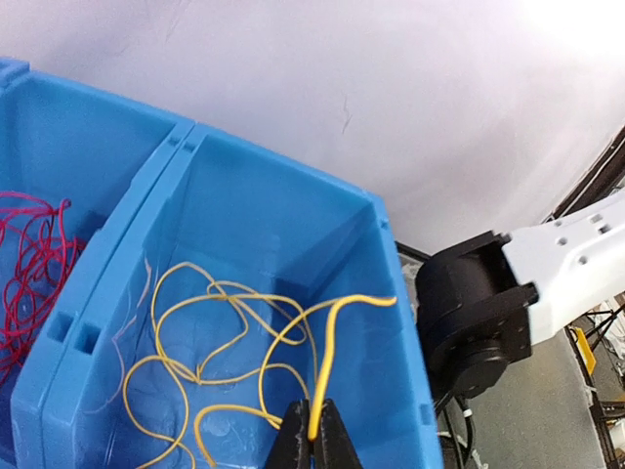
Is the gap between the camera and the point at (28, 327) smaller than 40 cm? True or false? true
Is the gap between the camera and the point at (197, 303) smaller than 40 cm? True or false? true
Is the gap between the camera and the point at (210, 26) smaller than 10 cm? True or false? false
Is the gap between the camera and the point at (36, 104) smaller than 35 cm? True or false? true
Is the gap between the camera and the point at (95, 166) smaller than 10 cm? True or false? false
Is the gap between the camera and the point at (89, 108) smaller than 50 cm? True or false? true
